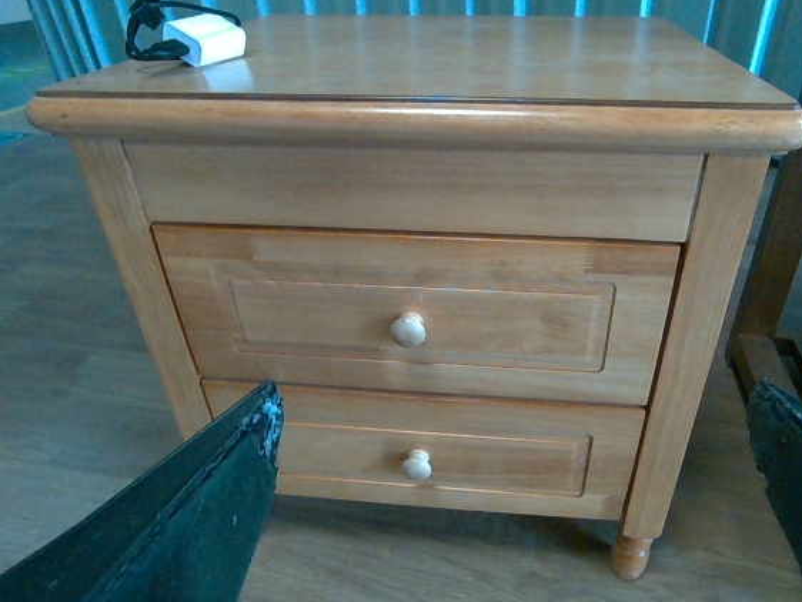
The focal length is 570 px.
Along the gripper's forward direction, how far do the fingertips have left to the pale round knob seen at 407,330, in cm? 25.0 centimetres
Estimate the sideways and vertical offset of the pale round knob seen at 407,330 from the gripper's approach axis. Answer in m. 0.044 metres left, 0.171 metres down
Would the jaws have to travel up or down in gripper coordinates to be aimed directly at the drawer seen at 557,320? down
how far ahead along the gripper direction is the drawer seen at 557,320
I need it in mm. 258 millimetres
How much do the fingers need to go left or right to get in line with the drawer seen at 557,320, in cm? 6.2 centimetres right
